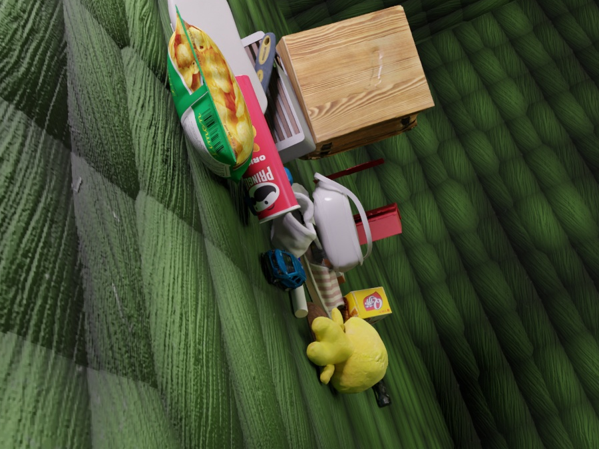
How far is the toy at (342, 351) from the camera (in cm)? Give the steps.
Edge pixels: (337, 308), (337, 392)
Real size ≈ 14.4 cm
Size in the image = 392 - 308 = 84 px
Focal length ≈ 610 px
Distance from the camera = focal length * real size / size in the image = 610 * 14.4 / 84 = 104.6 cm
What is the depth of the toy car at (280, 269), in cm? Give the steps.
Edge pixels: (261, 269), (304, 269)
Real size ≈ 6.9 cm
Size in the image = 304 - 261 = 43 px
Distance from the camera = focal length * real size / size in the image = 610 * 6.9 / 43 = 97.9 cm
